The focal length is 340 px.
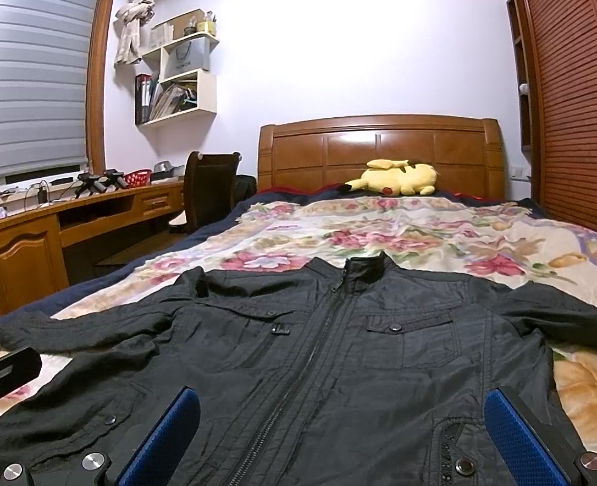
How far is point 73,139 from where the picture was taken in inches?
67.75

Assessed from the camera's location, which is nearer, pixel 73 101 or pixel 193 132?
pixel 73 101

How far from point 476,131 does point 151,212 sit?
1.929 m

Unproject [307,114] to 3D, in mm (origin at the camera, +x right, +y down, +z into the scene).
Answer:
(41, -875, 2293)

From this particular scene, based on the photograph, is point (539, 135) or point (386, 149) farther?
point (386, 149)

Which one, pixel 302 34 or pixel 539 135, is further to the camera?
pixel 302 34

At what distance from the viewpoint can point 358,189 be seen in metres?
1.929

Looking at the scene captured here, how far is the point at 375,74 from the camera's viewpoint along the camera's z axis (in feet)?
6.875

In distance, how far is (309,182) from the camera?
226.9cm

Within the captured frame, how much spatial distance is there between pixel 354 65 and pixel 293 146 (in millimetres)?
689

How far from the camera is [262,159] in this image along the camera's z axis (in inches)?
93.61

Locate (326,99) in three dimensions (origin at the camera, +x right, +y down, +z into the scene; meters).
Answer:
(0.163, -0.962, 2.233)

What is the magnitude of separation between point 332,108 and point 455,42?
3.101ft

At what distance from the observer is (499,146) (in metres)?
1.868

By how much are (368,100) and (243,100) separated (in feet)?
2.900

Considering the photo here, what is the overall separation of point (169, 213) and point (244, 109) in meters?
0.971

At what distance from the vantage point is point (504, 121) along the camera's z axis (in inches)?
72.96

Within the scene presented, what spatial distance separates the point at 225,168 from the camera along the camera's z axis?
1.677m

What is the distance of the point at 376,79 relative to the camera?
210.1cm

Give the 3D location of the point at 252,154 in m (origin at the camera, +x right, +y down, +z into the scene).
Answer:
(-0.336, -0.635, 2.466)

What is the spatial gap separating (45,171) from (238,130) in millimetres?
1374
